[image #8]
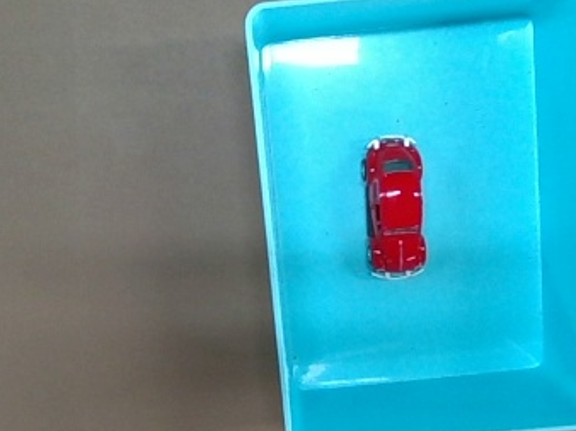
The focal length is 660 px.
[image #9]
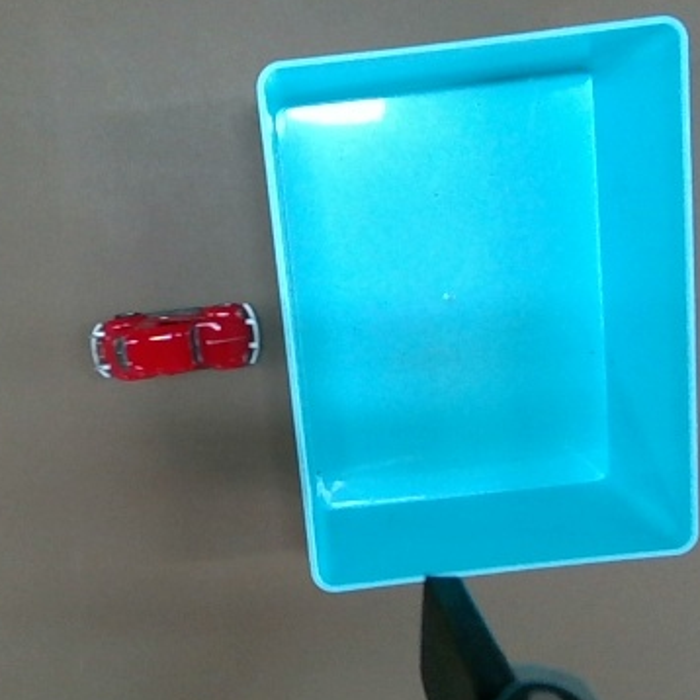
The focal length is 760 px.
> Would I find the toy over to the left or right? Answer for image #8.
right
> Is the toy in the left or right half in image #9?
left
